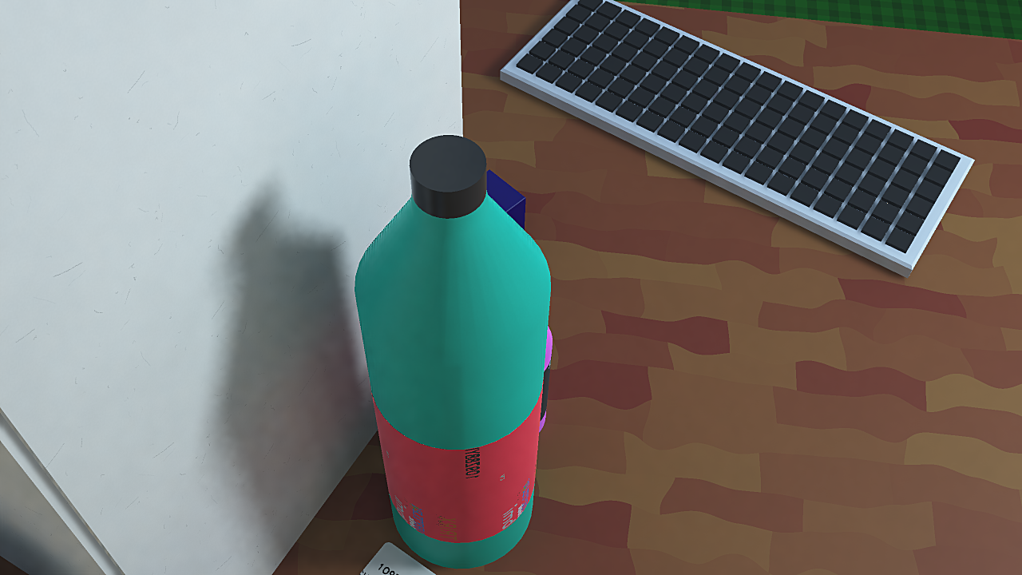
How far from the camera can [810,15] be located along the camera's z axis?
2.311m

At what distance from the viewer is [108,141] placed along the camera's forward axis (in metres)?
0.348

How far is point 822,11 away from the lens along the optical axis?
232.0cm

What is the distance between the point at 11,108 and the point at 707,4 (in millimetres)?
2175

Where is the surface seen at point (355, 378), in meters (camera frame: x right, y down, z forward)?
(-0.091, 0.053, 0.624)

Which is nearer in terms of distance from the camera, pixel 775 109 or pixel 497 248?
pixel 497 248

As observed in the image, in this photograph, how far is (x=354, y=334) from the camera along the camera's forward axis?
1.953 feet

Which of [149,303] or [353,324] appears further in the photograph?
[353,324]

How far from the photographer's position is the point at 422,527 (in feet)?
1.981

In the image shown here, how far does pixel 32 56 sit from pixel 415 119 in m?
0.259

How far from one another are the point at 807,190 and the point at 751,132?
0.226 feet

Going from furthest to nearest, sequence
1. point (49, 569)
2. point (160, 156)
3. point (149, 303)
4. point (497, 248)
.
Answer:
1. point (49, 569)
2. point (497, 248)
3. point (149, 303)
4. point (160, 156)

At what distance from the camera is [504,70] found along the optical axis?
87.6 centimetres

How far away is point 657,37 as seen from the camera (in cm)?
89.8

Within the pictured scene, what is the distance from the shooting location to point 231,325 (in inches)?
18.48

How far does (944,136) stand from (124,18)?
0.709m

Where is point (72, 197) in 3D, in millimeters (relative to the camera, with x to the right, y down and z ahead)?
(-141, -29, 344)

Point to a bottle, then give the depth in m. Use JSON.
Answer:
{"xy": [456, 358], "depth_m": 0.452}
